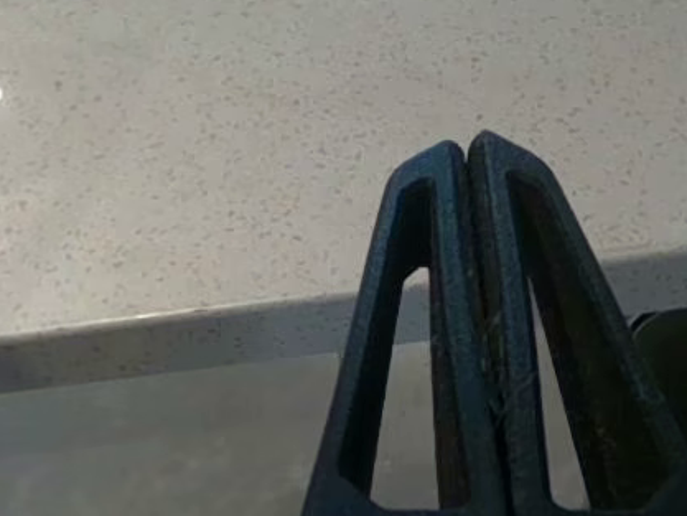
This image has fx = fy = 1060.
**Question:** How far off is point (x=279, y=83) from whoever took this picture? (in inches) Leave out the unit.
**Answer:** 18.7

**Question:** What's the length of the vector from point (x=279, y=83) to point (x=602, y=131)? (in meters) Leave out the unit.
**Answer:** 0.145

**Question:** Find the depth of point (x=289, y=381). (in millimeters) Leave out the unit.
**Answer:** 1319

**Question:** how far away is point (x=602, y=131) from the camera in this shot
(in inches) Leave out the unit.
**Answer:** 17.0

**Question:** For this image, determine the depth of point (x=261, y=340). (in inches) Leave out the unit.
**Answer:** 16.2

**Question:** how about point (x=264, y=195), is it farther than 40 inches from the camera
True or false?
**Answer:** false

